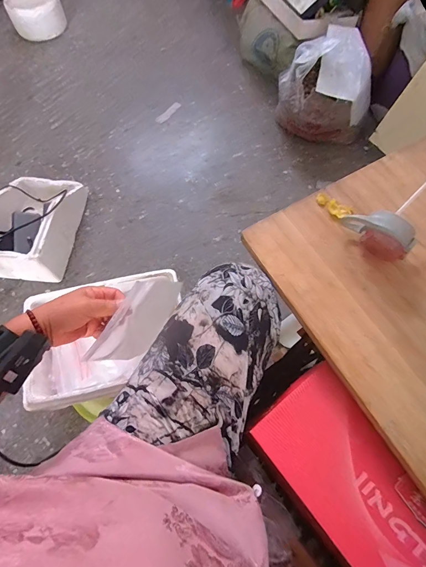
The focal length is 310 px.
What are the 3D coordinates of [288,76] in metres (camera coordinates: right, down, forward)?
(0.266, -0.729, 1.087)

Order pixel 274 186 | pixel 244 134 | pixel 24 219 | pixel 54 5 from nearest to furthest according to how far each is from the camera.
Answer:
pixel 24 219
pixel 274 186
pixel 244 134
pixel 54 5

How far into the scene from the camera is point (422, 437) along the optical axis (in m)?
0.394

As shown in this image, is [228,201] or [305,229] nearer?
[305,229]

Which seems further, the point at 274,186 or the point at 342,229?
the point at 274,186

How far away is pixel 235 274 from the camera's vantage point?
0.442 metres

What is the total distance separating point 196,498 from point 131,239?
2.616 ft

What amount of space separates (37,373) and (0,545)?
51.3cm

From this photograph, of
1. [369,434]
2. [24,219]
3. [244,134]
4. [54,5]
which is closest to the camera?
[369,434]

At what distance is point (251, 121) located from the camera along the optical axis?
1230mm

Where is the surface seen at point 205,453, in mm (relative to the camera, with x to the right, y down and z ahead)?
(-9, 213, 385)

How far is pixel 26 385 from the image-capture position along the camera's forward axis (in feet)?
2.033

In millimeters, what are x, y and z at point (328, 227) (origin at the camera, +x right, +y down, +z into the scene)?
(192, -92, 513)

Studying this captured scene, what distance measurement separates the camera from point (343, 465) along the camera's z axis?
0.419m

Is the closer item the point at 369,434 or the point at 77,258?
the point at 369,434

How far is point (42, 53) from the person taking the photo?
4.635ft

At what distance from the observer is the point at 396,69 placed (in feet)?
3.914

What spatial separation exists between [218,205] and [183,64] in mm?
815

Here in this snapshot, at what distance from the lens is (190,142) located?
1168 millimetres

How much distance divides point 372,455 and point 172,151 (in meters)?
1.094

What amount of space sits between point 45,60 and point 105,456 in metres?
1.701

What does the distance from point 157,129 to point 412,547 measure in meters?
1.306

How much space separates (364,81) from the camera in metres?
1.028
